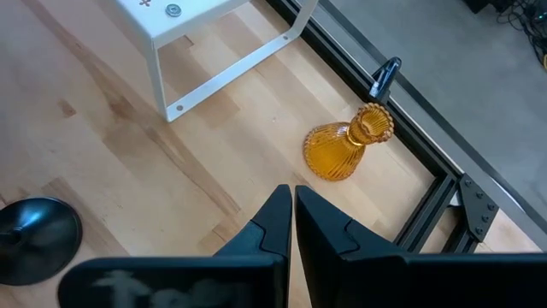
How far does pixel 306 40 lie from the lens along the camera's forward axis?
1.245ft

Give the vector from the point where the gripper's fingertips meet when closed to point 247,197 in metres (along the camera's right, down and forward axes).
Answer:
(-0.038, 0.026, 0.181)

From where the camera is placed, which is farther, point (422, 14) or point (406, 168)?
point (422, 14)

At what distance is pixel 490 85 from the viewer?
5.884 feet

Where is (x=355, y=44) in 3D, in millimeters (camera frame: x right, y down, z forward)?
(463, -626, 1582)

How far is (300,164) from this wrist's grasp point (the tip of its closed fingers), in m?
0.211

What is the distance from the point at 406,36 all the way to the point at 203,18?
6.156 feet

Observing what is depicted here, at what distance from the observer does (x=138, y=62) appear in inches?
12.07

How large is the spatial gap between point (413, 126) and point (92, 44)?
1.273 feet

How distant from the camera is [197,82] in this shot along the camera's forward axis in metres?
0.318

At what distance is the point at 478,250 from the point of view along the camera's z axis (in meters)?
0.334

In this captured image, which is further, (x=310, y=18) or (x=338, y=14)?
(x=338, y=14)

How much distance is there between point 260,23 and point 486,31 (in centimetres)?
233.1

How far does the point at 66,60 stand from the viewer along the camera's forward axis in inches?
11.23

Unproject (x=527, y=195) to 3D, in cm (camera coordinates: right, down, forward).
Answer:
(144.5, 23.5, 157.1)

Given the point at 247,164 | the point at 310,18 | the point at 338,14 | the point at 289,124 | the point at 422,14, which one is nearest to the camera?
the point at 247,164

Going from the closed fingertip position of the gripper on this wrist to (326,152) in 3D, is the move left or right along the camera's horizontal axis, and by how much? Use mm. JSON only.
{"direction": "right", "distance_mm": 46}

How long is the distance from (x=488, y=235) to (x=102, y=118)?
1.533 feet

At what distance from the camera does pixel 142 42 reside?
17.9 centimetres

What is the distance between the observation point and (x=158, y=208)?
264 millimetres

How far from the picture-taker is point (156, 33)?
16.9 centimetres

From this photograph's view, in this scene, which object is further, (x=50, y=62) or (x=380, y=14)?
(x=380, y=14)

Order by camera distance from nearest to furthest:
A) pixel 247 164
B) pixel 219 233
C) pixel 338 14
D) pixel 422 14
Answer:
pixel 219 233
pixel 247 164
pixel 338 14
pixel 422 14

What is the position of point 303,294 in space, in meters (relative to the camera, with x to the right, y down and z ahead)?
(0.028, 0.132, 0.262)

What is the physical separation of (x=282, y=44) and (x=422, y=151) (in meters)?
0.226

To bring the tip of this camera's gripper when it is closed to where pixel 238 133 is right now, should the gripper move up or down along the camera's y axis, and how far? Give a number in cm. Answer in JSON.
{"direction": "up", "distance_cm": 4.1}

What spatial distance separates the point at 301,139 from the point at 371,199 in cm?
10.9
